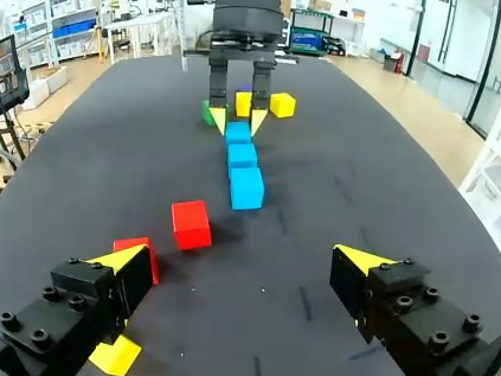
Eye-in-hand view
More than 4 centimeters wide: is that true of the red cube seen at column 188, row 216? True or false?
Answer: False
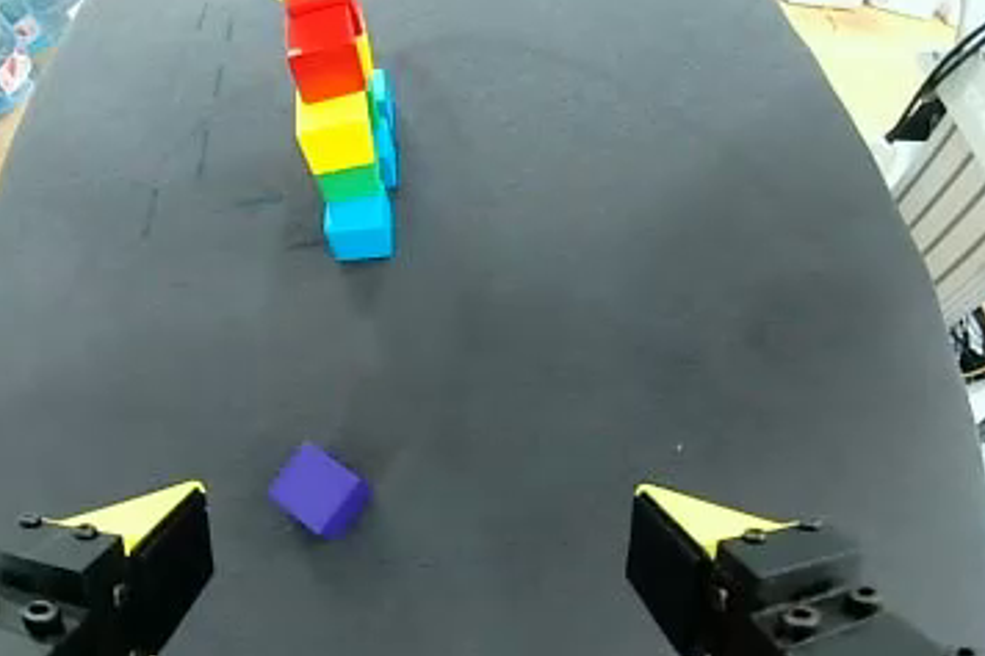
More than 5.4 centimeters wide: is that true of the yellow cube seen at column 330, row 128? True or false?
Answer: False
